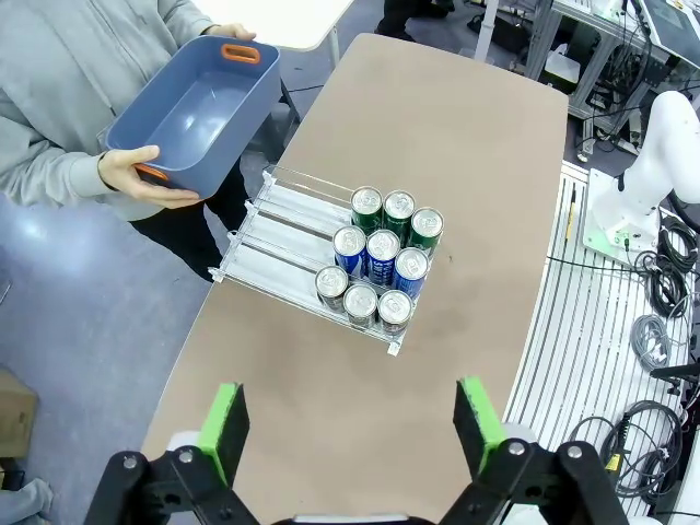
<question>the depth at the dark can at <383, 243>?
A: 0.17 m
B: 0.60 m
C: 0.31 m</question>
<answer>B</answer>
<question>Where along the depth axis is the blue bin at <205, 104>, counting from the camera?
A: 2.52 m
B: 0.33 m
C: 0.64 m
D: 1.27 m</question>
<answer>C</answer>
<question>Is the dark can at <383, 243> small enough across to fit a 0.02 m opening?
A: Yes
B: No</question>
<answer>B</answer>
